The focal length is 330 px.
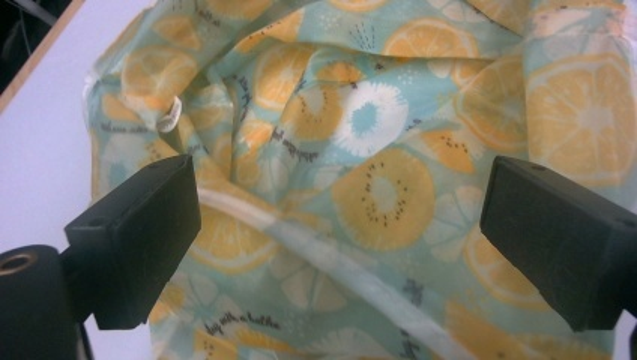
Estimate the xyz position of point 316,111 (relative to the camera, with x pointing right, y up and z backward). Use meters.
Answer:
(-0.001, 0.037, -0.178)

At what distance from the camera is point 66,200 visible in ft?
0.773

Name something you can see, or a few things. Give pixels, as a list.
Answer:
- pale drawstring cord (316, 260)

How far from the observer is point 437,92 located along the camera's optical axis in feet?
0.588

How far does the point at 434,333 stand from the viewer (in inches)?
3.70

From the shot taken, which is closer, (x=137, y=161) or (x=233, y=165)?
(x=137, y=161)

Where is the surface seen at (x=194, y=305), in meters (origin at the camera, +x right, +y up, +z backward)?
(-0.053, -0.053, -0.138)

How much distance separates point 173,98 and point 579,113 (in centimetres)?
18.0

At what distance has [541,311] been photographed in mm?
120

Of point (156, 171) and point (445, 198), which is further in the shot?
point (445, 198)

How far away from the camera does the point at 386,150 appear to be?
6.03 inches

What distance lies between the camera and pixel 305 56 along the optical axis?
0.197 meters

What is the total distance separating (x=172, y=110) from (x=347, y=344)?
14.0 cm

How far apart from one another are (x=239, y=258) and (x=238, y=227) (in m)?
0.012

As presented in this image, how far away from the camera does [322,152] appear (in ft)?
0.611

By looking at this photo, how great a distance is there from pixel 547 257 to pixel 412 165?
80 mm

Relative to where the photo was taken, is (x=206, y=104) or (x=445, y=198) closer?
(x=445, y=198)

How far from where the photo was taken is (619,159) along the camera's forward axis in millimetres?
106
